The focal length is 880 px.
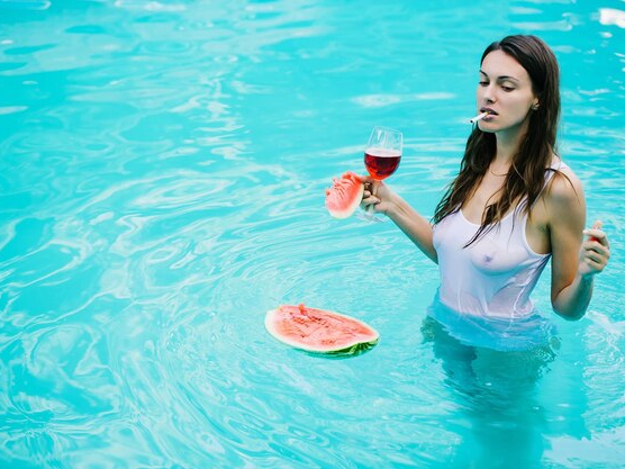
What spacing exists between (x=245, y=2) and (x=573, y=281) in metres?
8.11

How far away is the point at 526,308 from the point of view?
403 centimetres

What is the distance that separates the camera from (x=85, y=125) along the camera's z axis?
7.61 meters

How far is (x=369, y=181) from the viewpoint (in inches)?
155

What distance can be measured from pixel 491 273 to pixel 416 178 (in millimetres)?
2836

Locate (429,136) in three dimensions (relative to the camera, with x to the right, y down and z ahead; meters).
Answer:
(0.99, -0.82, 7.34)

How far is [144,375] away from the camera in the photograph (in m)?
4.36

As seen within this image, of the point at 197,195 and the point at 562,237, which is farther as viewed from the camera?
the point at 197,195

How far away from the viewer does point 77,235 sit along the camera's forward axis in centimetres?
581

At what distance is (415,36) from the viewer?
992cm

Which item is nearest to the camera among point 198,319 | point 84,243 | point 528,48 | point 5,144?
point 528,48

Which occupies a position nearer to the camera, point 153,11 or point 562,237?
point 562,237

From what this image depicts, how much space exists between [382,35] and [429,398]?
6549 millimetres

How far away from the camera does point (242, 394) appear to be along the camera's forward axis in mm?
4210

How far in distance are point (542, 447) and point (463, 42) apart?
6579 millimetres

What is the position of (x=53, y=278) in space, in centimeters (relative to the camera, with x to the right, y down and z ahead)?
(-157, 27, 531)

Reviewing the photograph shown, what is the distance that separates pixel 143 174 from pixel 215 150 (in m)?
0.70

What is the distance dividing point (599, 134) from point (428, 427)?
434cm

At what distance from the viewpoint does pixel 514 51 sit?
358cm

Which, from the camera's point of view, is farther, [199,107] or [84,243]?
[199,107]

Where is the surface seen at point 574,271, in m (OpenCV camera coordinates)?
(1.12, 0.16, 3.72)

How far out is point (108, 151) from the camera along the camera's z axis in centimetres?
715

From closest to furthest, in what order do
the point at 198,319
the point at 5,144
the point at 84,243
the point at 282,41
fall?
the point at 198,319, the point at 84,243, the point at 5,144, the point at 282,41
